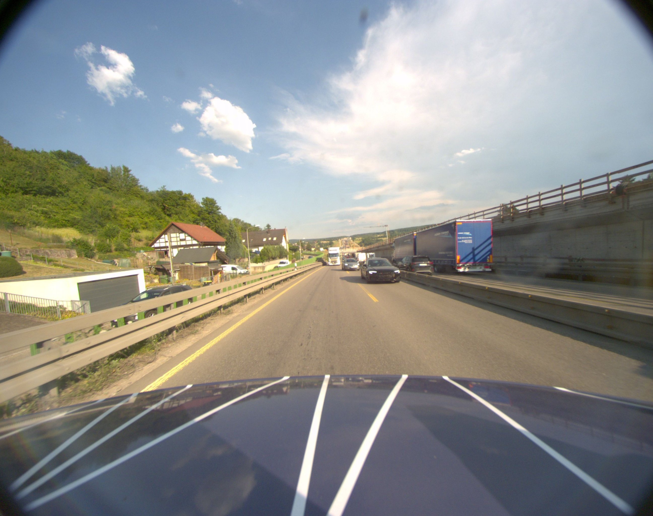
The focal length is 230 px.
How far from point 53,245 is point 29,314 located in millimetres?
23738

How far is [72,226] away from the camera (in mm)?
38678

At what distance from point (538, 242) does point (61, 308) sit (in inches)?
1307

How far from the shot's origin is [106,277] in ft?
51.2

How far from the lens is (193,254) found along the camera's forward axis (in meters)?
36.8

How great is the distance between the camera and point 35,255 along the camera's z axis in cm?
2510

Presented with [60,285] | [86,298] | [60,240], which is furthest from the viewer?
[60,240]

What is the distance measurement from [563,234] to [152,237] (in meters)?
66.6

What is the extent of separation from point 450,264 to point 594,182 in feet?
28.7

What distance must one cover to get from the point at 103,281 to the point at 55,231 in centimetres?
3227

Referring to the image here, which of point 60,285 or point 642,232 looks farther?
point 60,285

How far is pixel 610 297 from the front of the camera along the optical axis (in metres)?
7.92

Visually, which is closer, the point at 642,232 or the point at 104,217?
the point at 642,232

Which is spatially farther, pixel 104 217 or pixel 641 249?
pixel 104 217

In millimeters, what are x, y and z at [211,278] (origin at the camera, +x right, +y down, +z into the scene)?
(-12291, 1920, 24304)

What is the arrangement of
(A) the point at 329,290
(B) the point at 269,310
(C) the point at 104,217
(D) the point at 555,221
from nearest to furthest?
(B) the point at 269,310 < (A) the point at 329,290 < (D) the point at 555,221 < (C) the point at 104,217

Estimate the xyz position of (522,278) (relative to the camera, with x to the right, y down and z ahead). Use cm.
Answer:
(1233, 114, 1451)

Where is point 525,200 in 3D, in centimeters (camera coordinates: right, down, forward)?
(1546, -464, 1789)

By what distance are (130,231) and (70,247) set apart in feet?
66.8

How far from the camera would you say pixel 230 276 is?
28.2m

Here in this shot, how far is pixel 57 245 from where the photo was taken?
91.8ft

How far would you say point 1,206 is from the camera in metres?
32.1

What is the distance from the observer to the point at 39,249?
25.9 m
